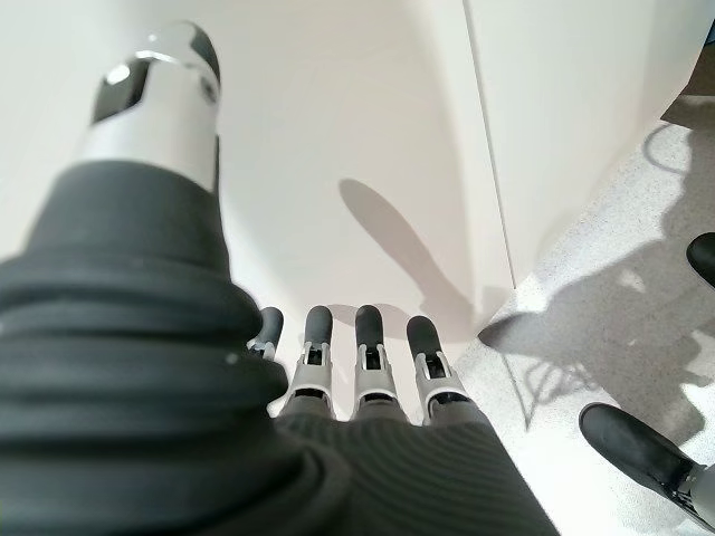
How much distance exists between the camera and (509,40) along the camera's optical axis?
225mm

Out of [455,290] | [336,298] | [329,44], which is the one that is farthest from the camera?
[455,290]

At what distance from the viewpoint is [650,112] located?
485mm

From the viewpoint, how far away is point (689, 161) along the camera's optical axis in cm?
57.2

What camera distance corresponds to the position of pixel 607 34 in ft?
0.98

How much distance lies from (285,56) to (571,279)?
1.989 ft

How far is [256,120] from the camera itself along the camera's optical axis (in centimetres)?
14.7

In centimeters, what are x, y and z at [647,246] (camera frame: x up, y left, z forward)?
(0.1, -48.4, 55.5)

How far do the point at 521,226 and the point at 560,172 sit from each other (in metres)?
0.07

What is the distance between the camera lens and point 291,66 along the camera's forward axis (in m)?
0.14

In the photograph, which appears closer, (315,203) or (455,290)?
(315,203)

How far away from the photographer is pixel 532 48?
24.3 cm

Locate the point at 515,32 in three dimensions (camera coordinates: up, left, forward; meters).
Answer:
(0.134, -0.113, 0.224)

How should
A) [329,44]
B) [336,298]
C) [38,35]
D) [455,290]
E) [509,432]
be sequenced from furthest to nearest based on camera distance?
[509,432]
[455,290]
[336,298]
[329,44]
[38,35]

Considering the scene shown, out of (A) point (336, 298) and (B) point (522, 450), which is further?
(B) point (522, 450)

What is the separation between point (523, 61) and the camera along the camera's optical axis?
0.24m

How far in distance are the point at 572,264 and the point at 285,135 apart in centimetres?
59.8

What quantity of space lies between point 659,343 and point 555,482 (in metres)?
0.24

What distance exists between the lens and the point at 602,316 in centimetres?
54.4

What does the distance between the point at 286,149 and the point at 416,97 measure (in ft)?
0.28

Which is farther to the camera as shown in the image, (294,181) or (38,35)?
(294,181)

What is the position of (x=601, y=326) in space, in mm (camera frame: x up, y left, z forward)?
(-120, -403, 541)

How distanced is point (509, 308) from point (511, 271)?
0.484 feet
